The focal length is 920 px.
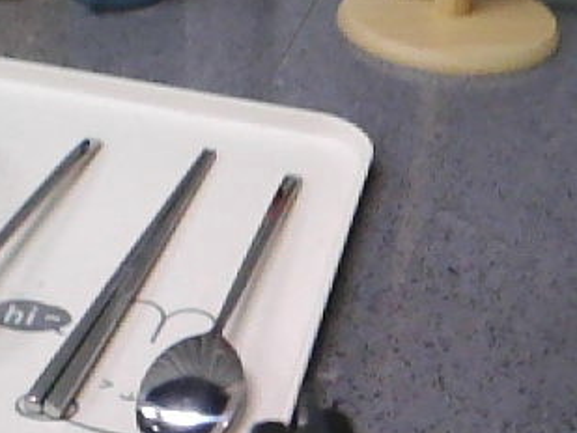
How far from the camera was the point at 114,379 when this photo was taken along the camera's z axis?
0.335 meters

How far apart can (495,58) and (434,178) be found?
14.3 cm

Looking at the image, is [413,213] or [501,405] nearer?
[501,405]

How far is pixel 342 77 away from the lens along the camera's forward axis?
561 mm

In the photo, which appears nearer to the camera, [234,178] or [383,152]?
[234,178]

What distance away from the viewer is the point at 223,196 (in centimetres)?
43.9

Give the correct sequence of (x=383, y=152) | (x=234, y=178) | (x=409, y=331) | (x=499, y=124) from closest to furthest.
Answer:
(x=409, y=331), (x=234, y=178), (x=383, y=152), (x=499, y=124)

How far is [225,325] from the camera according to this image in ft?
1.183

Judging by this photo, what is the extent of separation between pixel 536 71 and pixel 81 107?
28.4 centimetres

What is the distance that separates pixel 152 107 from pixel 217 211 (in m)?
0.104

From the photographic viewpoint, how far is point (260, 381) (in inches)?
13.35

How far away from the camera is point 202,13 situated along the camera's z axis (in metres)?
0.628

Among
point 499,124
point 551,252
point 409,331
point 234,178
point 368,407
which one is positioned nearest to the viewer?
point 368,407

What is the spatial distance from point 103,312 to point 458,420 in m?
0.143

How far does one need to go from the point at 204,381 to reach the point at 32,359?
0.067 m

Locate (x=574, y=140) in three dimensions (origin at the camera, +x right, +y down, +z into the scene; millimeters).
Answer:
(159, -42, 514)

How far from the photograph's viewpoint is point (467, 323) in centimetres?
37.6

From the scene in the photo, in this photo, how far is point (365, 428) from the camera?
32.5 centimetres

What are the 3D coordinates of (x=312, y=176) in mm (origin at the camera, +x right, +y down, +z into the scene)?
(12, -20, 461)

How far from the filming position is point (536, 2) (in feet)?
2.111

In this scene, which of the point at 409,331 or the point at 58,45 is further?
the point at 58,45

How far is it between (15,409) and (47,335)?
3.9 cm

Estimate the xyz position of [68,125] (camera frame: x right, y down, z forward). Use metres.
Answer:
(-0.115, -0.047, 0.483)
